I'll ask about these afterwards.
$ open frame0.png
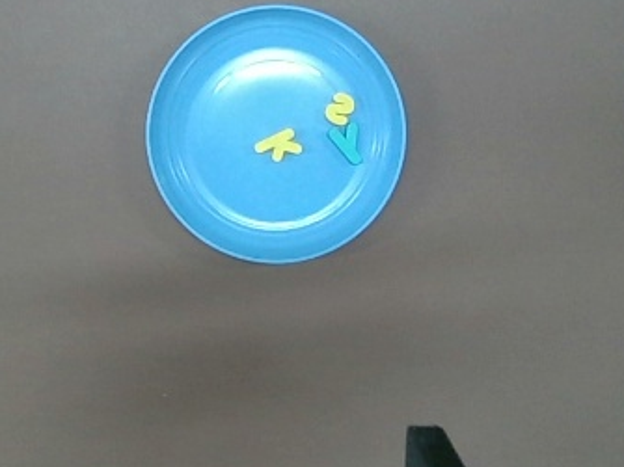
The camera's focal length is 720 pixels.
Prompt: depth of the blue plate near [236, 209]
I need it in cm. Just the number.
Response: 56.7

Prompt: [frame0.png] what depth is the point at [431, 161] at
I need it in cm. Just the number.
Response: 58.4

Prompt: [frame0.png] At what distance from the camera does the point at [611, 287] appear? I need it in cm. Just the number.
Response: 61.5

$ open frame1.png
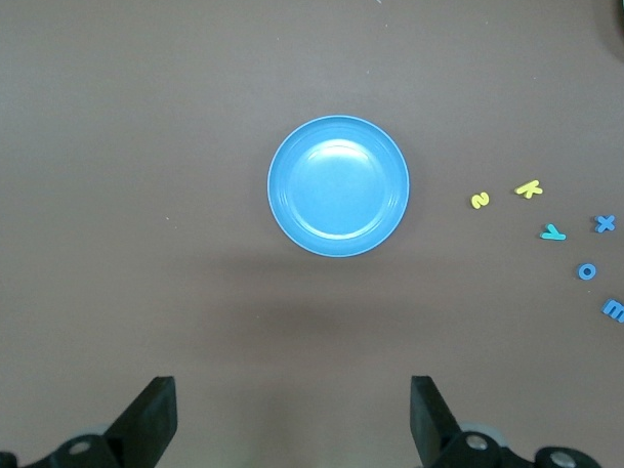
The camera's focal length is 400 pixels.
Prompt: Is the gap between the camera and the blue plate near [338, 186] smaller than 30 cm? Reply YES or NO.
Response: NO

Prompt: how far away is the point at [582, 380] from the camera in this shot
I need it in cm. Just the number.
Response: 61.1

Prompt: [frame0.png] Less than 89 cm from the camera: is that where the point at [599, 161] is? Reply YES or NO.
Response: YES

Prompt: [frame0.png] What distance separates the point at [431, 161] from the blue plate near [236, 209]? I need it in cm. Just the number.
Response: 16.0

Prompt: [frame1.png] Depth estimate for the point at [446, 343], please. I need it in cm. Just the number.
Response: 60.9

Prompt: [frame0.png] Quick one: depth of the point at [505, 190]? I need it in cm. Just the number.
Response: 59.3

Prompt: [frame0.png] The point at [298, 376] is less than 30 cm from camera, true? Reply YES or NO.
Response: NO

